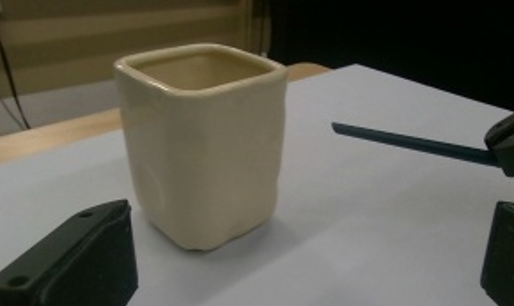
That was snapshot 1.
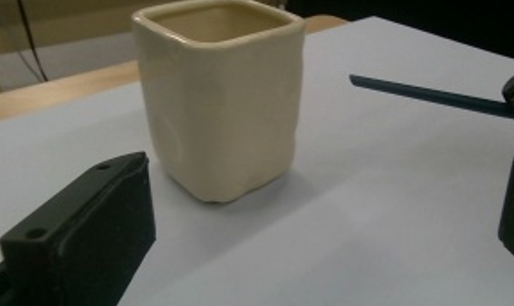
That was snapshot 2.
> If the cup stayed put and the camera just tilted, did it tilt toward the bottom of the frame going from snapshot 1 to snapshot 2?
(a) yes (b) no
(a) yes
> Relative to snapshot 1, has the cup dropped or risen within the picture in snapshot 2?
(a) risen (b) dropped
(a) risen
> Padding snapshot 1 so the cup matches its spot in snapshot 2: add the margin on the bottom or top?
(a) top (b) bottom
(b) bottom
